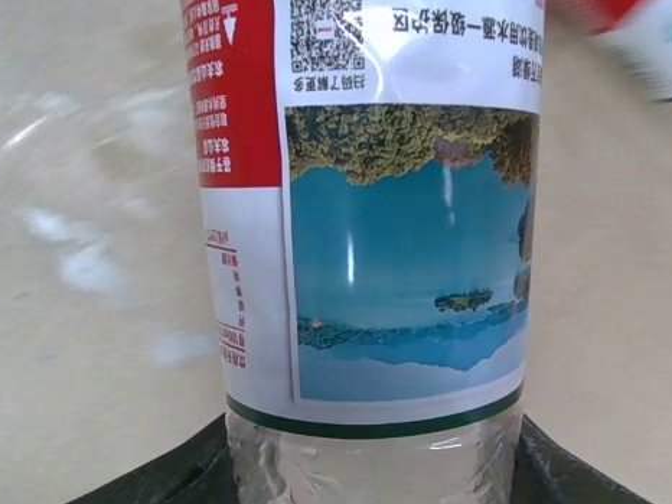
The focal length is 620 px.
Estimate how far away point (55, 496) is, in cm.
20.0
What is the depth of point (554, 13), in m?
0.234
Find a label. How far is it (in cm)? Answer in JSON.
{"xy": [367, 67], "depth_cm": 7.5}
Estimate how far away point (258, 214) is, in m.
0.083
